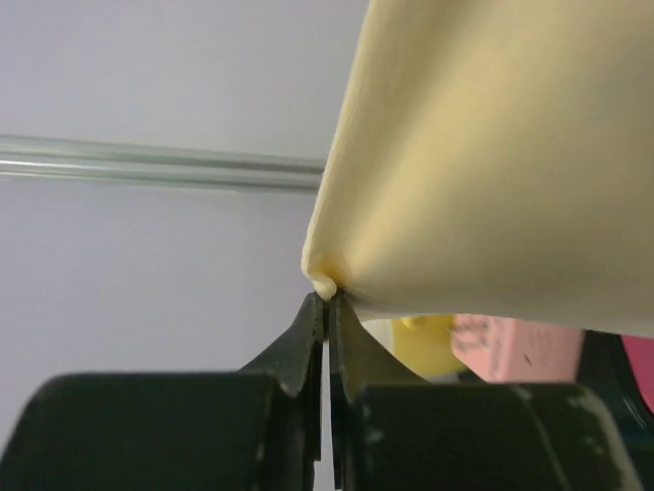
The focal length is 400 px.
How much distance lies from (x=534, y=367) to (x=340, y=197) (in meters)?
0.190

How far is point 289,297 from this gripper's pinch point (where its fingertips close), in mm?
263

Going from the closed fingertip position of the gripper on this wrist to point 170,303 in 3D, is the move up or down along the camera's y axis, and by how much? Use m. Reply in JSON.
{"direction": "down", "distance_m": 0.034}

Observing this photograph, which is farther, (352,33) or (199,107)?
(199,107)

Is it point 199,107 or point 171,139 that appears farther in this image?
point 171,139

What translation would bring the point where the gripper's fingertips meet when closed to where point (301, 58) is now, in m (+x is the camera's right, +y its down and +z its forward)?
(-0.023, -0.170, 0.171)

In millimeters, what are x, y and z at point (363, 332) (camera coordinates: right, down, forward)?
(8, 22, 101)

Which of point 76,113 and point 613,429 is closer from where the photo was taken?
point 613,429

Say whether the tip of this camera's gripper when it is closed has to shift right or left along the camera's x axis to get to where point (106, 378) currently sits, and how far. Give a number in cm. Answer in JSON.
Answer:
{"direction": "left", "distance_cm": 1.8}

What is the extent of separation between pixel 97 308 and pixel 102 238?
0.071m

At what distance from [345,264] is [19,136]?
39.2 centimetres

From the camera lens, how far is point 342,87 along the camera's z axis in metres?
0.352

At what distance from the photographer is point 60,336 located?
348 millimetres

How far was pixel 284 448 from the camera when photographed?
0.047 metres

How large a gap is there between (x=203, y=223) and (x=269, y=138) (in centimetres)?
11.1

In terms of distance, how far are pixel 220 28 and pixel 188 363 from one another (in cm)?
27.9

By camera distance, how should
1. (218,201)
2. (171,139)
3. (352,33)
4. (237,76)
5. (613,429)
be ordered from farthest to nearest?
(218,201)
(171,139)
(237,76)
(352,33)
(613,429)

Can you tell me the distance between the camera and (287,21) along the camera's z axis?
28.8 cm

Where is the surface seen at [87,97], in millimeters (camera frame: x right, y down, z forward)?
(-210, -128, 339)

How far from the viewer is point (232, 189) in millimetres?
437

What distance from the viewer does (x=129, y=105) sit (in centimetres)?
35.1

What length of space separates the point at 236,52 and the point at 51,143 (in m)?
0.213

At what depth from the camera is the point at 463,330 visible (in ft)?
0.933

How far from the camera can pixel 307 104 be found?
36.9 cm

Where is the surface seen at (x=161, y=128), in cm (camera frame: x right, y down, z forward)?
(-16.3, -11.3, 37.9)

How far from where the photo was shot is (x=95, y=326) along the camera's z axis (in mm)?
356

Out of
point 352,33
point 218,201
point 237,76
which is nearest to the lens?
point 352,33
